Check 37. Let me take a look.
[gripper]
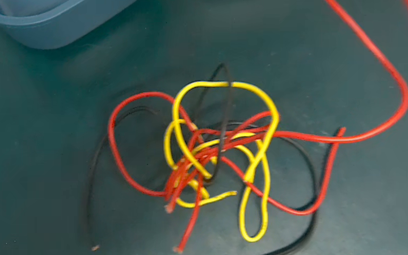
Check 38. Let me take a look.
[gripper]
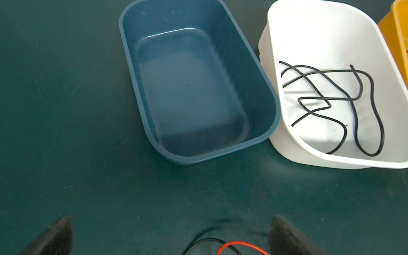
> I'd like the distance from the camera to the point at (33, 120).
About 0.252 metres.
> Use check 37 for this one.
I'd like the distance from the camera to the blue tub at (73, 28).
About 0.269 metres.
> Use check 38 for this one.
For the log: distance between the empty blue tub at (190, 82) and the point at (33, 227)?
About 0.273 metres.
